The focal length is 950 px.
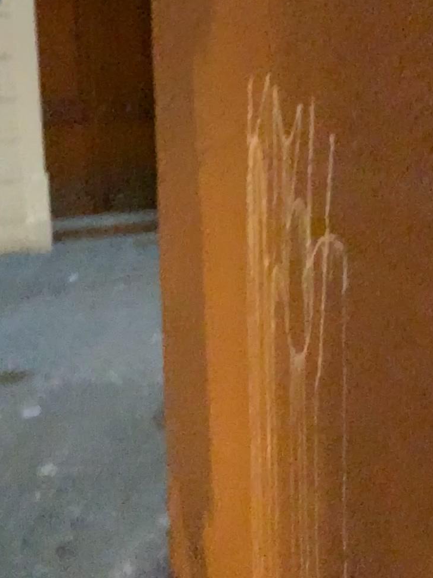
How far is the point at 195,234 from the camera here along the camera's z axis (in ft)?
8.15

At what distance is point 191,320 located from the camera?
2.60m

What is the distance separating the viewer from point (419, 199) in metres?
1.38

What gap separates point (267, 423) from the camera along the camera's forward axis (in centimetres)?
208

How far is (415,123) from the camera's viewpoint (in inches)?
53.9

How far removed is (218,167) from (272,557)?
2.93 feet

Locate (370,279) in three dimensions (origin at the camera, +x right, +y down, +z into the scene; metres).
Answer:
(0.25, -0.02, 1.56)

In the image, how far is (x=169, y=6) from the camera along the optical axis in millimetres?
2479

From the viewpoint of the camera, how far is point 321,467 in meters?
1.82

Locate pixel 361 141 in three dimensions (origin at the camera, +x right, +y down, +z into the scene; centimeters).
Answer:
(23, -24, 153)

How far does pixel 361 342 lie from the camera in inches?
63.3

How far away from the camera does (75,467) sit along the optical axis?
414cm

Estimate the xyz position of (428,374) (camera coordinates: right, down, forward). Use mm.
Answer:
(302, 120, 1405)
